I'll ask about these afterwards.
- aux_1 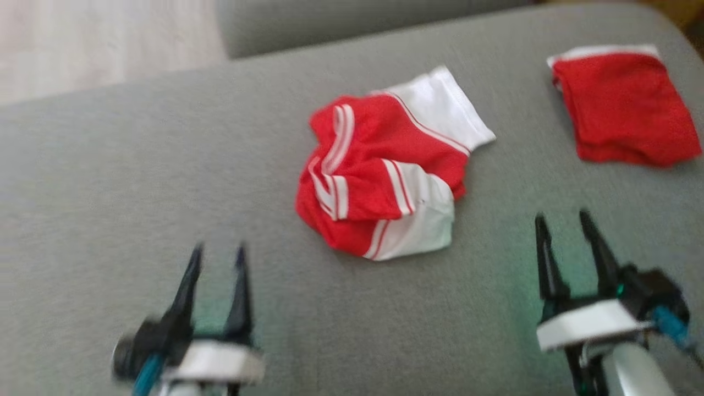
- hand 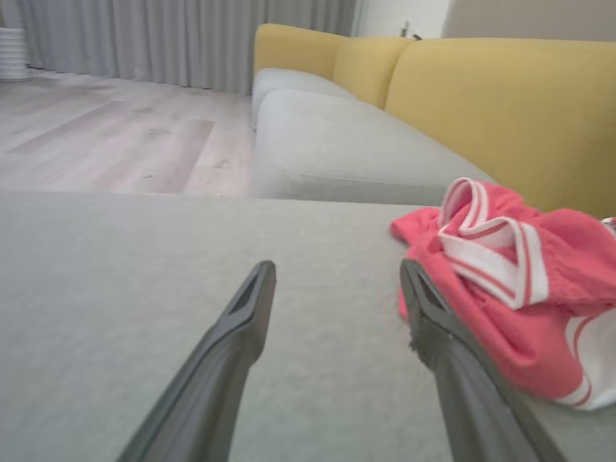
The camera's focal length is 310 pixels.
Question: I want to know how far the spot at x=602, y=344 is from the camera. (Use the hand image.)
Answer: Measured from the camera, the spot at x=602, y=344 is 18 centimeters away.

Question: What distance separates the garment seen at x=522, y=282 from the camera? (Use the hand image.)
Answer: Judging by eye, the garment seen at x=522, y=282 is 16 centimeters from the camera.

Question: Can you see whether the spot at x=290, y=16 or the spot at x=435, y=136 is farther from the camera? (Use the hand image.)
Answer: Comparing how far the spot at x=290, y=16 and the spot at x=435, y=136 are from the camera, the farther is the spot at x=290, y=16.

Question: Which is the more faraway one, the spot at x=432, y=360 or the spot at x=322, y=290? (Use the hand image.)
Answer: Of the two, the spot at x=432, y=360 and the spot at x=322, y=290, the farther is the spot at x=322, y=290.

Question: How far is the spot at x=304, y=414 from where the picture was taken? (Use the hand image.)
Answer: Looking through the camera, the spot at x=304, y=414 is about 15 centimeters away.

